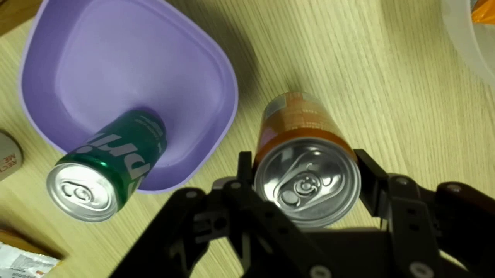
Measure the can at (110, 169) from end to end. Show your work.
True size ≈ 11.1 cm
Edges: (59, 207), (165, 130)
Size in pixels = √((165 - 59)² + (207 - 130)²) = 131 px
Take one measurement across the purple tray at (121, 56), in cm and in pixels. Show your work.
True size ≈ 19.4 cm
Edges: (30, 34), (225, 133)
Size in pixels = √((225 - 30)² + (133 - 34)²) = 219 px
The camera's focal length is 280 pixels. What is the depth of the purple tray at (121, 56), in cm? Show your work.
Distance from the camera = focal length × true size / size in pixels = 280 × 19.4 / 219 = 24.8 cm
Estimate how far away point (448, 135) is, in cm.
27.6
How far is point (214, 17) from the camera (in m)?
0.253
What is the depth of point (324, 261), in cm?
7.4
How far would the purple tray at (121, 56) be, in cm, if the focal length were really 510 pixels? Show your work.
Distance from the camera = focal length × true size / size in pixels = 510 × 19.4 / 219 = 45.2 cm
